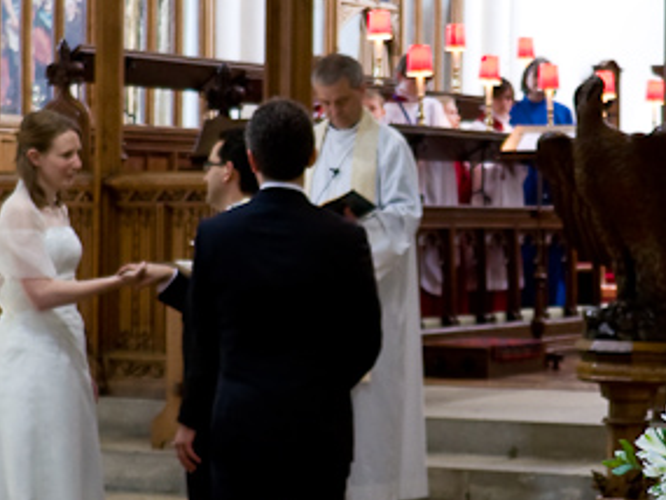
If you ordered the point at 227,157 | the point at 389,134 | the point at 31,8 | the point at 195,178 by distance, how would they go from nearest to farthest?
the point at 227,157, the point at 389,134, the point at 195,178, the point at 31,8

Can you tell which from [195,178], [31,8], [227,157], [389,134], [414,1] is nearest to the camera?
[227,157]

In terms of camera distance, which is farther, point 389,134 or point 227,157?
point 389,134

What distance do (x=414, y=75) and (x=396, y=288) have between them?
6.46 meters

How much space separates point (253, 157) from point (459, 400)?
350 centimetres

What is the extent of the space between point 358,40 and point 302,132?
1056 cm

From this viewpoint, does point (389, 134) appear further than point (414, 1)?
No

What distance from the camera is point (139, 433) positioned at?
7.62 meters

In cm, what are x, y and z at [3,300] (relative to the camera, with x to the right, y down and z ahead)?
(-96, 15, 560)

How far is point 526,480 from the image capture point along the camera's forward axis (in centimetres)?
650

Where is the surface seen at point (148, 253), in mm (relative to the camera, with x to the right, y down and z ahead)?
(-759, 15, 7922)

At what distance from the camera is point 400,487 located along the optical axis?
636 centimetres

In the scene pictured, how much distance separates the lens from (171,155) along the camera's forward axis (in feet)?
38.5

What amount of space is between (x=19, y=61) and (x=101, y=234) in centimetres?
388

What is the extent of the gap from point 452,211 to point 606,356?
5.04m

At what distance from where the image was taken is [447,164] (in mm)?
10608

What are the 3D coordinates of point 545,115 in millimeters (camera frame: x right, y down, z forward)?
(1392, -879, 12582)

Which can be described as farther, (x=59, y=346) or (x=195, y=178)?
(x=195, y=178)

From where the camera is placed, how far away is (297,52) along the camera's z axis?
314 inches

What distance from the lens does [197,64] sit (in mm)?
8957

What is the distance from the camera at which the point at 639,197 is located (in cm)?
456

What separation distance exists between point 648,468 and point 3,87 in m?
9.39

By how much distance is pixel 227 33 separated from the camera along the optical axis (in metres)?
13.6
